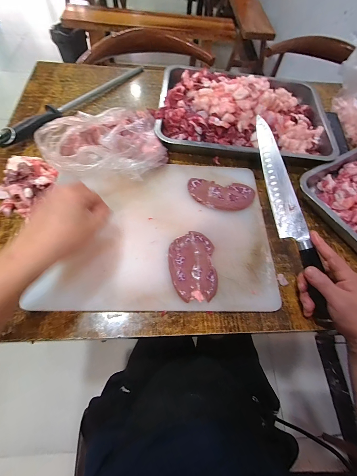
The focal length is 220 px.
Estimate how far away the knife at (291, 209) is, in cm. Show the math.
Edges: (256, 119), (331, 320)
Actual size parallel to the image plane ≈ 34.3 cm
Size in the image = √((331 − 256)² + (320 − 119)²) = 215 px
Depth = focal length × actual size ÷ size in the image = 220 × 34.3 ÷ 215 = 35.1 cm
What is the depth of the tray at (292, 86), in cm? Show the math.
Edges: (154, 124), (338, 147)
Actual size parallel to the image plane ≈ 42.3 cm
Size in the image = √((338 − 154)² + (147 − 124)²) = 185 px
Depth = focal length × actual size ÷ size in the image = 220 × 42.3 ÷ 185 = 50.3 cm
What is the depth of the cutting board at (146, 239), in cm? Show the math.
Edges: (19, 301), (281, 299)
Actual size parallel to the image plane ≈ 46.2 cm
Size in the image = √((281 − 19)² + (301 − 299)²) = 262 px
Depth = focal length × actual size ÷ size in the image = 220 × 46.2 ÷ 262 = 38.8 cm
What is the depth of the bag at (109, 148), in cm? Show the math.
Edges: (37, 146), (164, 146)
Actual size parallel to the image plane ≈ 23.9 cm
Size in the image = 164 − 37 = 127 px
Depth = focal length × actual size ÷ size in the image = 220 × 23.9 ÷ 127 = 41.4 cm
